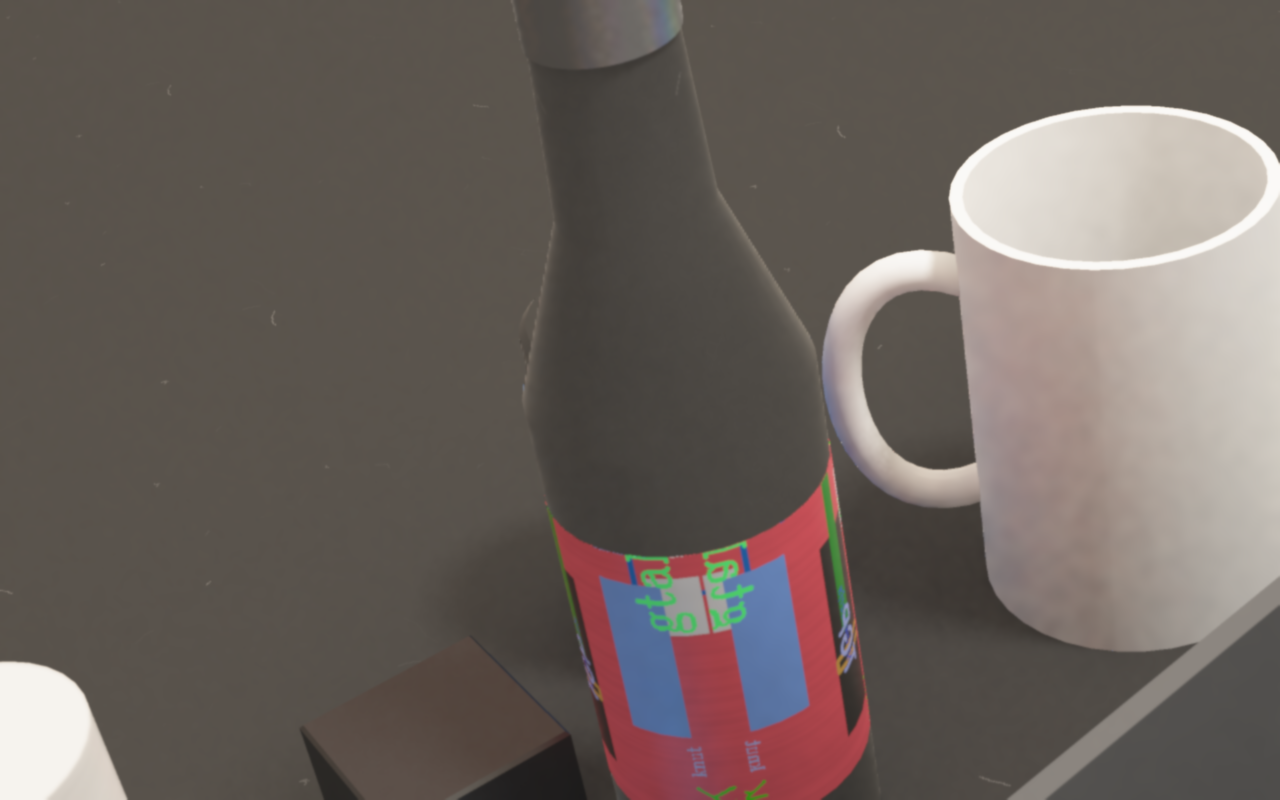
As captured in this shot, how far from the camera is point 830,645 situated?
0.458 m

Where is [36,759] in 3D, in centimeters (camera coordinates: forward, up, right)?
(23.1, -3.8, -6.4)

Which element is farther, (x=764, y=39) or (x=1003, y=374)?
(x=764, y=39)

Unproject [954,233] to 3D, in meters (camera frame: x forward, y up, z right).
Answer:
(0.526, 0.040, 0.075)

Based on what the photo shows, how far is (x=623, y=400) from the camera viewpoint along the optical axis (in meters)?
0.415

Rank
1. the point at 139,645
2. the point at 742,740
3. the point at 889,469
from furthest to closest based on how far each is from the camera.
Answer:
the point at 139,645 > the point at 889,469 > the point at 742,740

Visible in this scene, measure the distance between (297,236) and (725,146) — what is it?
6.39 inches

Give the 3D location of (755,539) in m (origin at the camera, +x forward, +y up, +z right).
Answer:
(0.431, -0.027, 0.023)

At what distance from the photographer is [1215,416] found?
1.694ft

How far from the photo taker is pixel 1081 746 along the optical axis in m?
0.362

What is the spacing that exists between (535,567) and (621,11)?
269 millimetres

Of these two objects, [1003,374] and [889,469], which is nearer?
[1003,374]

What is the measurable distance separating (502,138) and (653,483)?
450mm

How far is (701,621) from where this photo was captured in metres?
0.439

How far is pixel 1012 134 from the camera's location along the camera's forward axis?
1.802 ft

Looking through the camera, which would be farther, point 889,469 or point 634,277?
point 889,469

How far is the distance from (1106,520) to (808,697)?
11.2 centimetres

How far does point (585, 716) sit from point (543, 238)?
255 millimetres

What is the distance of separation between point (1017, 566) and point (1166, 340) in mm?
85

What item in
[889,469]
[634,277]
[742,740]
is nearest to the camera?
[634,277]

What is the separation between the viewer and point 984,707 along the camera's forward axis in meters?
0.546

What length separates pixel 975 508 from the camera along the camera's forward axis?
61.2cm

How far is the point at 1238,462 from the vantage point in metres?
0.528
